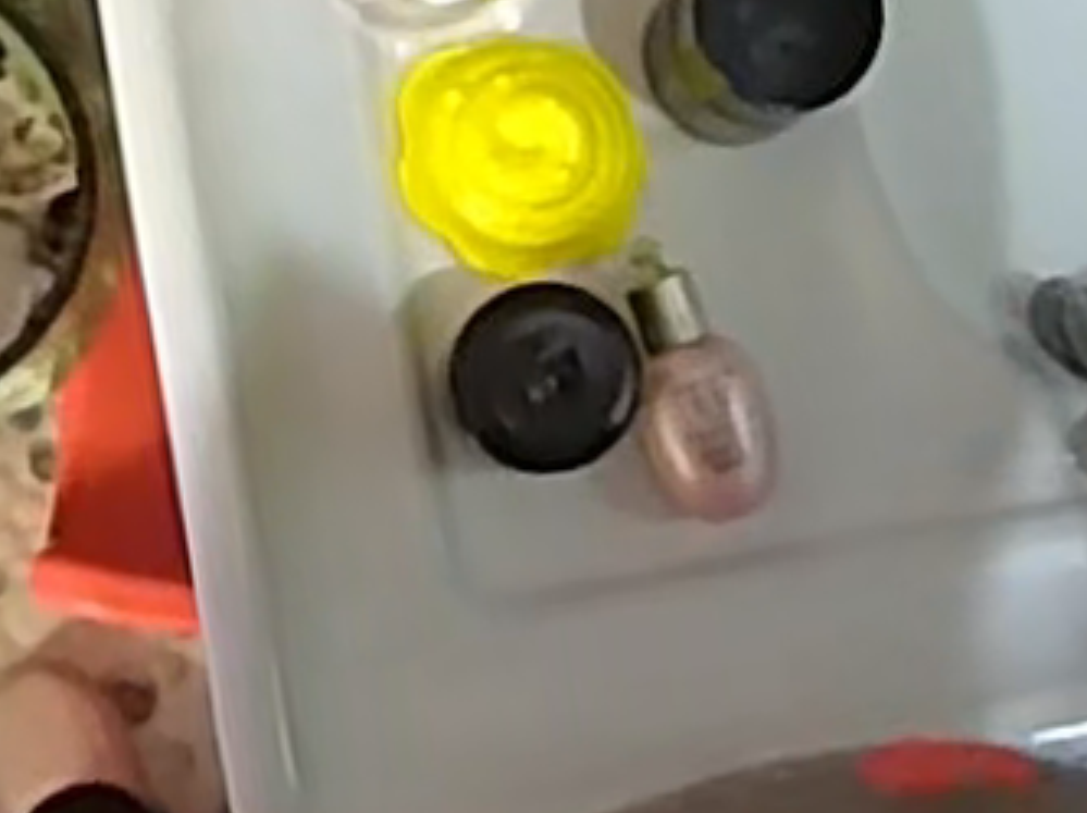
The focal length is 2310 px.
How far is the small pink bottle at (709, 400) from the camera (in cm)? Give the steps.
Edge pixels: (679, 267), (704, 523)
Actual size ≈ 6.7 cm
Size in pixels = √((704 − 679)² + (523 − 267)²) = 257 px
Distance = focal length × actual size ÷ size in pixels = 2310 × 6.7 ÷ 257 = 60.2 cm
